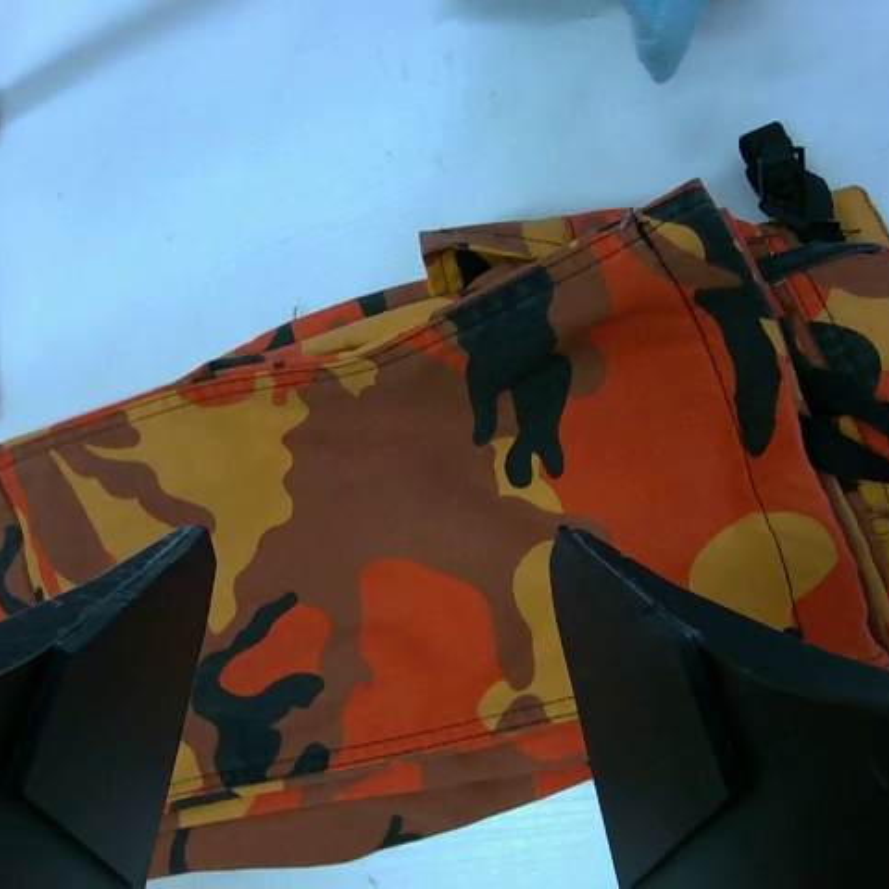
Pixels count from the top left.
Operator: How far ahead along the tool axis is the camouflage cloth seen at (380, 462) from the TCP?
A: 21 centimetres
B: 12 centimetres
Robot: B: 12 centimetres
